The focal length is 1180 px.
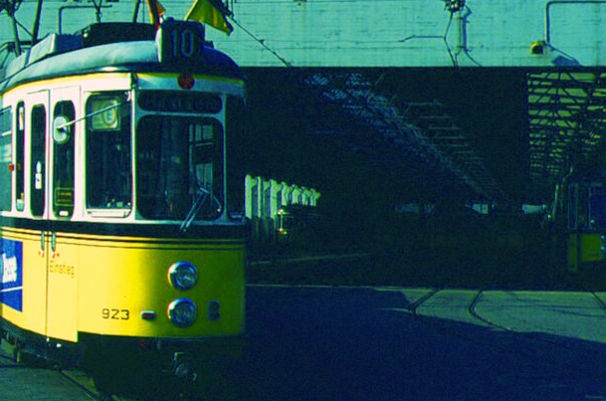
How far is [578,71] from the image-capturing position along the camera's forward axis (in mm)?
24265

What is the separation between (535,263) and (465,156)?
1174 centimetres

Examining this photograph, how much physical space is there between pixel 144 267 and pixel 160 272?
0.13 m

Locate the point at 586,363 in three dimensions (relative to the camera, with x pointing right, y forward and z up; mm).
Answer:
(3239, 13750, -1860)

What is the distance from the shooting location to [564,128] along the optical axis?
45.0 meters

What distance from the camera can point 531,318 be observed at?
19.1 metres

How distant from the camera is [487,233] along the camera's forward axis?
155 feet

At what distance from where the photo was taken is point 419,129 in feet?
131

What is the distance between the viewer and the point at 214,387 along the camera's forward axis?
1099 cm

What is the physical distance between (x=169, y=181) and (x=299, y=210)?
1655 inches

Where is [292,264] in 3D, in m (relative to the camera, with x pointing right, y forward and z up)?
(-0.34, 36.27, -1.94)

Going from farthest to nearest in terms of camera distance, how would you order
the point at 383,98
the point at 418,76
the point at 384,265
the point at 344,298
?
the point at 384,265 → the point at 383,98 → the point at 418,76 → the point at 344,298

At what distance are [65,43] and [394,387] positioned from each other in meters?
4.59

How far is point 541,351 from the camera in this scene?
48.5 feet

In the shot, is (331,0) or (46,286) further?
(331,0)

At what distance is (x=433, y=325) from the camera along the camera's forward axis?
17.6m

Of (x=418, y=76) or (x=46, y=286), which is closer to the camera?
(x=46, y=286)

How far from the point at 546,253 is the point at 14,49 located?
31.6m

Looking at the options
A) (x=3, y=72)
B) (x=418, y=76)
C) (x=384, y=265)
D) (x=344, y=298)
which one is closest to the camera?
(x=3, y=72)

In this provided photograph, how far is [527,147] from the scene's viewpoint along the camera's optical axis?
51387mm

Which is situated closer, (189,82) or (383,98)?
(189,82)

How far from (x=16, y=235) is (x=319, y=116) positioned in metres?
25.3

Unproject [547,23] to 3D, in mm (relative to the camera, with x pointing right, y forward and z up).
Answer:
(4951, 23964, 3585)
